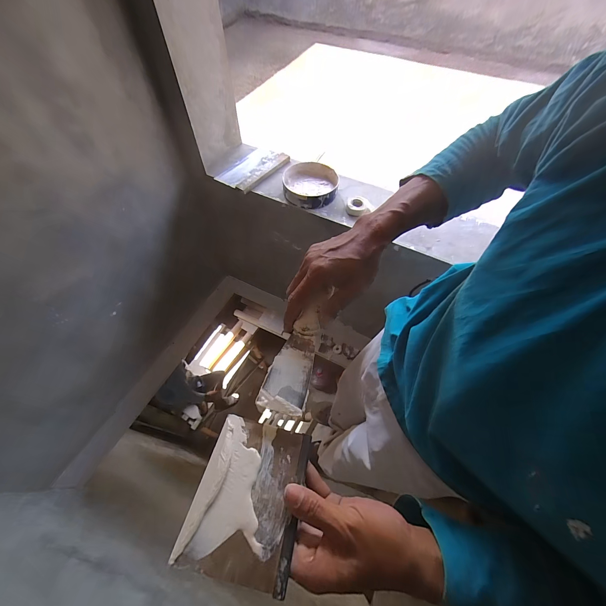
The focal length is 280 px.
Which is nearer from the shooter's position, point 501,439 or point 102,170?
point 501,439

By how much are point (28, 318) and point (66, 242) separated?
0.190 metres

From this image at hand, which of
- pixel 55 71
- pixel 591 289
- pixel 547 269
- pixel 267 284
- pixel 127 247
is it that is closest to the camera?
pixel 591 289

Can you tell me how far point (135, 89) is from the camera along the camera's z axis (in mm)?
590

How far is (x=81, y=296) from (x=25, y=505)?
562 mm

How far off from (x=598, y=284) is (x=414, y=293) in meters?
0.408

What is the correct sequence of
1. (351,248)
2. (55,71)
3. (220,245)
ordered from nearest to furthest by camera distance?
1. (351,248)
2. (55,71)
3. (220,245)

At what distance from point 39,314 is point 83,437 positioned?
20.05 inches

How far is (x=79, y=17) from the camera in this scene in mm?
478

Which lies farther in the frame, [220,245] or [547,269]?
[220,245]

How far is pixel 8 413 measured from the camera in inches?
26.06

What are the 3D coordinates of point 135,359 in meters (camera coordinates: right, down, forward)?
(-0.628, 0.211, 1.047)

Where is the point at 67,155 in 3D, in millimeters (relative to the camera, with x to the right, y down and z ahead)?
(-450, -283, 535)

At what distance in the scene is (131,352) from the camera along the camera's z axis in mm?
1020

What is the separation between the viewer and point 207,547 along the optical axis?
8.56 inches

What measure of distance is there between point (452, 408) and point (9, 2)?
81.6 centimetres

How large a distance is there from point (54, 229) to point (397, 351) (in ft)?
2.331

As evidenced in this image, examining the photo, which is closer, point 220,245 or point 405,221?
point 405,221

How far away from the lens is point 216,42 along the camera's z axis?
2.164ft

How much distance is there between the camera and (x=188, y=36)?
610 mm

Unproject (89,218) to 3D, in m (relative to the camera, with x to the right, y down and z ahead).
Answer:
(-0.483, -0.193, 0.634)

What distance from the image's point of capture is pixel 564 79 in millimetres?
249

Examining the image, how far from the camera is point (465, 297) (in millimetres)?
283
